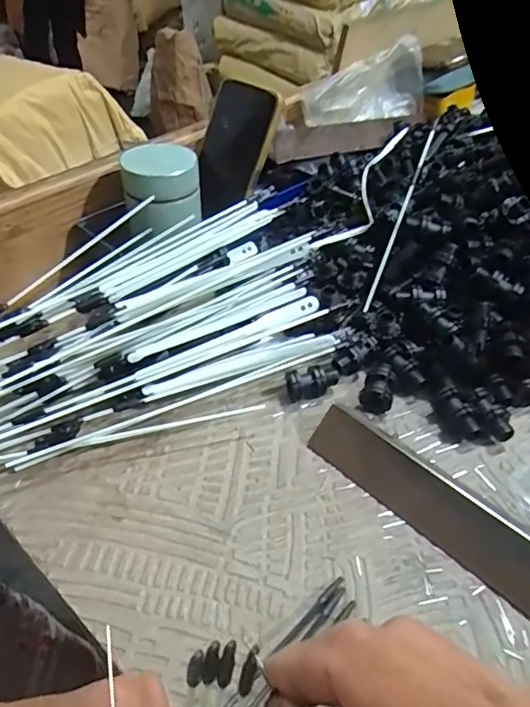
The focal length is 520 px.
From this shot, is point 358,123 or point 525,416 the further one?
point 358,123

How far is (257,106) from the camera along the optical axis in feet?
1.641

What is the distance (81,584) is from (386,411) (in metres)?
0.228

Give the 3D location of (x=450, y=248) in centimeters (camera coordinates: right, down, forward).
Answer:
(15.4, -8.7, 43.4)

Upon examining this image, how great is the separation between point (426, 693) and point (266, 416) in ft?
0.930

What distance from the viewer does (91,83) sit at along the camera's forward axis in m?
1.390

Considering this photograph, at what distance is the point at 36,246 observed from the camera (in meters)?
0.458

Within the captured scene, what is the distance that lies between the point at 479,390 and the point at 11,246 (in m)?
0.389

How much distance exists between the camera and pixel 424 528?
309 mm

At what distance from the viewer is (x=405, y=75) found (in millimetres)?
662

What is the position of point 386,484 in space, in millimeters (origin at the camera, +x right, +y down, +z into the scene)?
(76, 81, 326)

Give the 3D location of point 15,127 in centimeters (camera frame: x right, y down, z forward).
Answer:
(-64.2, -58.1, 134.4)

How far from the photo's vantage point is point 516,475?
0.345 meters

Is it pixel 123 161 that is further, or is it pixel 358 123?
pixel 358 123

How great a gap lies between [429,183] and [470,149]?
67 millimetres

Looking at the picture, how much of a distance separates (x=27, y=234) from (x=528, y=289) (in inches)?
16.10

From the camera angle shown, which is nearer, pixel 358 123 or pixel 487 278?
pixel 487 278

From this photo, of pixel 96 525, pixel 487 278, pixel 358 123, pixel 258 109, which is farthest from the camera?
pixel 358 123

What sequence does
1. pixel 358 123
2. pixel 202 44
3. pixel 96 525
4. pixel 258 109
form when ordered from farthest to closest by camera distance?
pixel 202 44
pixel 358 123
pixel 258 109
pixel 96 525

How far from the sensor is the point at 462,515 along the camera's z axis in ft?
0.982

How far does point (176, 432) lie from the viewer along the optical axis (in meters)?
0.370

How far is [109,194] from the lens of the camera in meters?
0.474

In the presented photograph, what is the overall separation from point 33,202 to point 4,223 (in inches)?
1.14
